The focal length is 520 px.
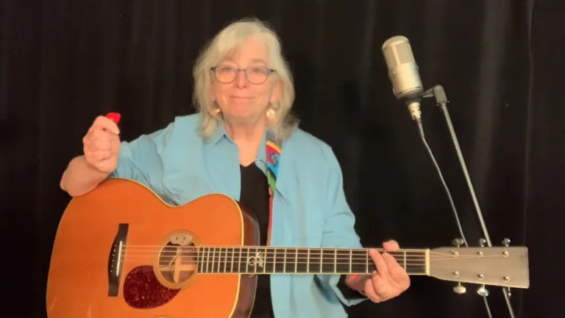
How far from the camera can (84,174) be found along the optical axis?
1368mm

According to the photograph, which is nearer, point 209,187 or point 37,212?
point 209,187

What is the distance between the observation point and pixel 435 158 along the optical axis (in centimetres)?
161

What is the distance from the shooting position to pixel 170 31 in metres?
1.80

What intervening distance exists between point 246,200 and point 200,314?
0.36 meters

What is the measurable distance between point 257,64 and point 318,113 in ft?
1.03

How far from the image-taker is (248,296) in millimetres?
1275

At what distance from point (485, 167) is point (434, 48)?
0.39m

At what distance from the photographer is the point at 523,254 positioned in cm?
111

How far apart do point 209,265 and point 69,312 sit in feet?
1.32

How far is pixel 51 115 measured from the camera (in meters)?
1.86

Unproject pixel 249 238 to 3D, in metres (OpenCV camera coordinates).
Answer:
(-0.08, 0.20, 1.30)

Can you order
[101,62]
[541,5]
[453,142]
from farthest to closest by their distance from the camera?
[101,62]
[541,5]
[453,142]

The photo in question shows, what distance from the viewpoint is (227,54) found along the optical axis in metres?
1.49

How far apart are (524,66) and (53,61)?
5.10ft

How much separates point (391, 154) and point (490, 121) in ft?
1.01

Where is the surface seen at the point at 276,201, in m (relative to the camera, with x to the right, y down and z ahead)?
(-0.02, 0.12, 1.47)

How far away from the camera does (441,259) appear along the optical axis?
45.7 inches

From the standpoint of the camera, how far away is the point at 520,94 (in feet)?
4.95

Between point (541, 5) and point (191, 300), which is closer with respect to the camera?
point (191, 300)

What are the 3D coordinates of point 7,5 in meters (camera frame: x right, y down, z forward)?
(-0.97, -0.54, 1.85)

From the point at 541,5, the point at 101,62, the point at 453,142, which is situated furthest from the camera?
the point at 101,62

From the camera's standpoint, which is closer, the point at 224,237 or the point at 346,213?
the point at 224,237
